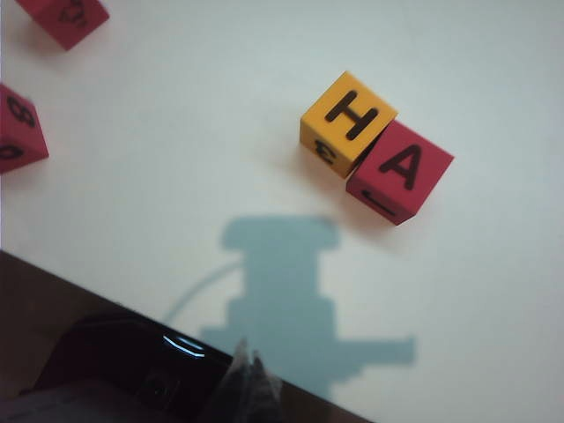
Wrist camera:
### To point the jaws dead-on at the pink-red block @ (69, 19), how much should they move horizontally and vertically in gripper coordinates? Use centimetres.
17.7 left and 4.3 up

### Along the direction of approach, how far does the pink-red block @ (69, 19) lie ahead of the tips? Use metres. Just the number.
0.298

